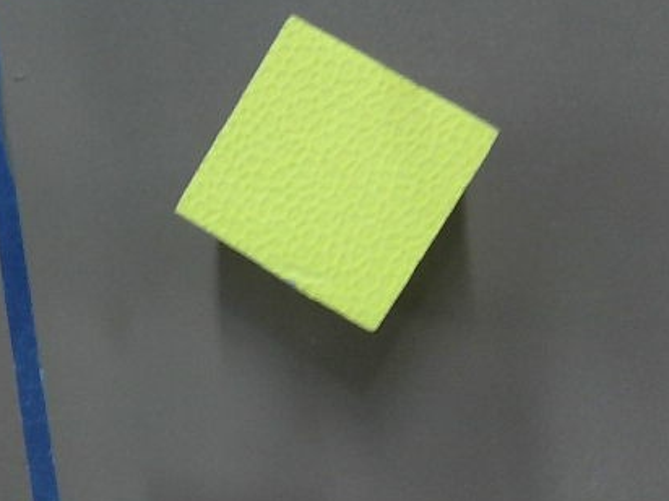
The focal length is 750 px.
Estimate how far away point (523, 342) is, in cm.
23.3
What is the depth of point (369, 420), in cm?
23.9
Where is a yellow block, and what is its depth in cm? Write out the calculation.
Pixel: (338, 164)
Endpoints: (234, 111), (436, 232)
Apparent span = sqrt((436 - 234)^2 + (232 - 111)^2) = 235 px
Physical span: about 5.8 cm
Distance = focal length * physical span / apparent span = 750 * 5.8 / 235 = 18.5 cm
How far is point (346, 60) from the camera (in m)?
0.181
